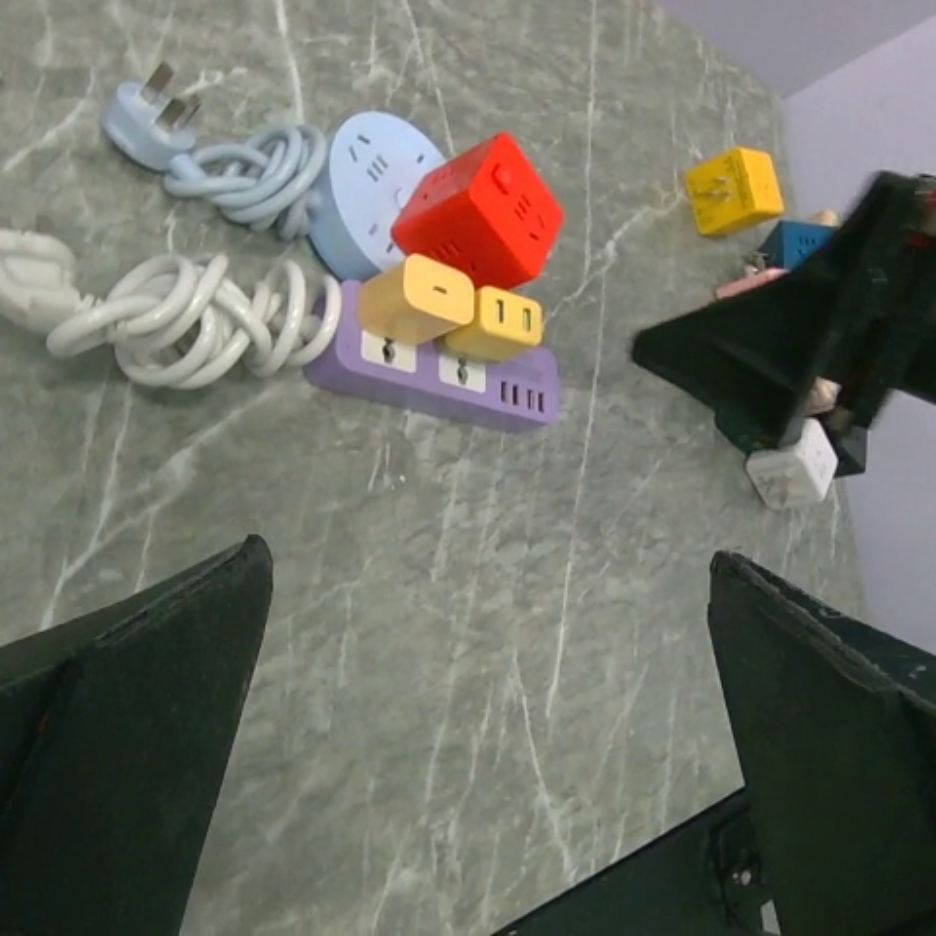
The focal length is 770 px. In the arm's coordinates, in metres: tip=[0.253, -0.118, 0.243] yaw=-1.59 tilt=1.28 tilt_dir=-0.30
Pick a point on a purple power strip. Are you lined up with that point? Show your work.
Purple power strip: at (513, 394)
Spot straight below the gripper: (110, 627)
Gap right in the image ≈ 0.191 m
Gap up in the image ≈ 0.150 m
Image right, in the arm's axes = (cos(yaw), sin(yaw)) = (cos(-1.59), sin(-1.59)) = (-0.019, -1.000)
Image up, in the arm's axes = (-sin(yaw), cos(yaw)) = (1.000, -0.019)
Move = gap right * image right + gap up * image up = 0.191 * (-0.019, -1.000) + 0.150 * (1.000, -0.019) = (0.146, -0.194) m
Goal = tip + move = (0.253, -0.118) + (0.146, -0.194) = (0.399, -0.312) m
Distance to move = sqrt(0.146^2 + (-0.194)^2) = 0.243 m
Lined up (within 0.02 m)? 0.243 >= 0.02, so no
